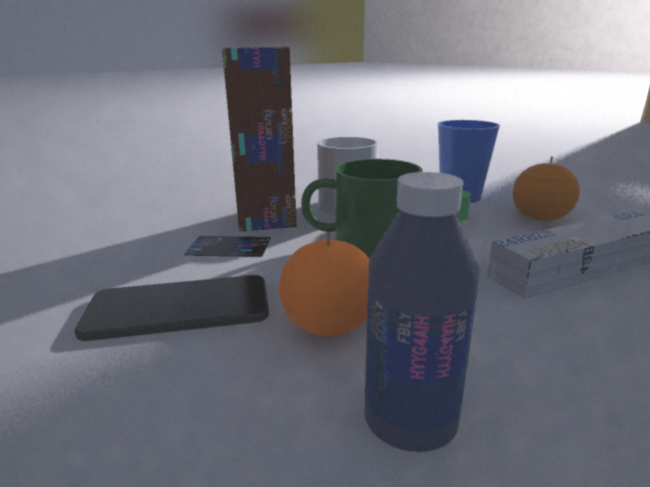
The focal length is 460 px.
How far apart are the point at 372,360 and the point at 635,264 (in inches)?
13.60

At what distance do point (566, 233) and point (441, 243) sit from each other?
285mm

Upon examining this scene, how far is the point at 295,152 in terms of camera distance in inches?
37.51

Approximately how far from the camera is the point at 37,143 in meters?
1.078

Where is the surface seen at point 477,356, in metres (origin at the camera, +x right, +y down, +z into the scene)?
(0.108, 0.080, 0.326)

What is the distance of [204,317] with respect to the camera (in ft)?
1.185

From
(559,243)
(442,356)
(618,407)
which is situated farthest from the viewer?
(559,243)

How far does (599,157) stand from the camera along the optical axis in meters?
0.878

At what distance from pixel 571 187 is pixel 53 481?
550 millimetres

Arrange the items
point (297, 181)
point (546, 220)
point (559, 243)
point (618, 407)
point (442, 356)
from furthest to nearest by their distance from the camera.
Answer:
point (297, 181) → point (546, 220) → point (559, 243) → point (618, 407) → point (442, 356)

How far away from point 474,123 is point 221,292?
44.8cm

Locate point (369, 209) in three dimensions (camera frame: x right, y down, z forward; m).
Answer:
(0.043, -0.034, 0.449)

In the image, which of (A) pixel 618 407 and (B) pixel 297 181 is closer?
(A) pixel 618 407

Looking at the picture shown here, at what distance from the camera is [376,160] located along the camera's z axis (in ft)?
1.691

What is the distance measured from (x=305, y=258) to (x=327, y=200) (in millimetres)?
281

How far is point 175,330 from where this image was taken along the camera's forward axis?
1.170ft

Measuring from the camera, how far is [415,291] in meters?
0.212

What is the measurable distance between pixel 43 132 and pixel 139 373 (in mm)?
1162

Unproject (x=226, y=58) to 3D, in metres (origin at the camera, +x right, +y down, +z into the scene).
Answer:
(-0.101, -0.191, 0.472)

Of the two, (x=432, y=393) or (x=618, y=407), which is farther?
(x=618, y=407)

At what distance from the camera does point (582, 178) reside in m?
0.744

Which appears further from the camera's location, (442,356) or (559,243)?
(559,243)

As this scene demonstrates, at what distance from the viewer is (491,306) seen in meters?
0.387
